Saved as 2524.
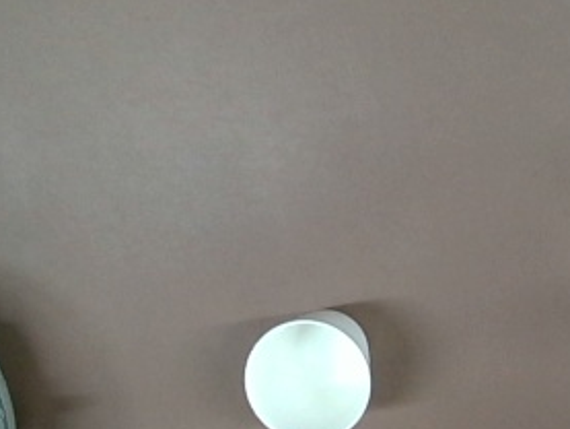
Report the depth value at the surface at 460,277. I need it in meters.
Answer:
0.532
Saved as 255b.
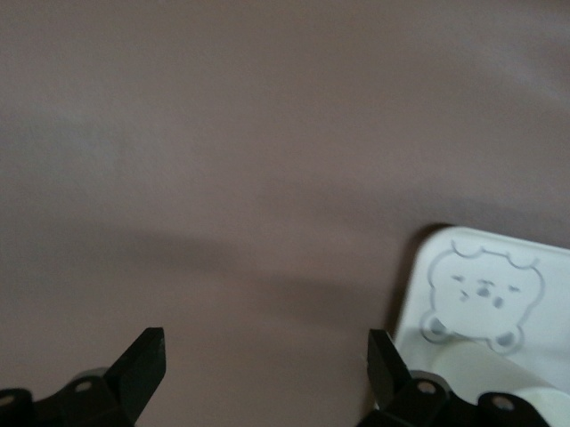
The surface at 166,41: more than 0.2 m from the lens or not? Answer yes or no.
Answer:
yes
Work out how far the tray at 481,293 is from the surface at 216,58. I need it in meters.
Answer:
0.290
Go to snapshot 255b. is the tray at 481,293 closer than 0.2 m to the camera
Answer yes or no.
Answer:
no
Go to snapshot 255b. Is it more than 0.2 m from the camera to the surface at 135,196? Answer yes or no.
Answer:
yes
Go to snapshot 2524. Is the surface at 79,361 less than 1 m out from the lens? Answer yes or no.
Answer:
yes
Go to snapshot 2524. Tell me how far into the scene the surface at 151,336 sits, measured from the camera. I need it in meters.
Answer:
0.581
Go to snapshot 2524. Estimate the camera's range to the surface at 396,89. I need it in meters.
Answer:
0.532
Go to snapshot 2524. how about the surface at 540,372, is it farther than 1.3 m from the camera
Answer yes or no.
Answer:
no
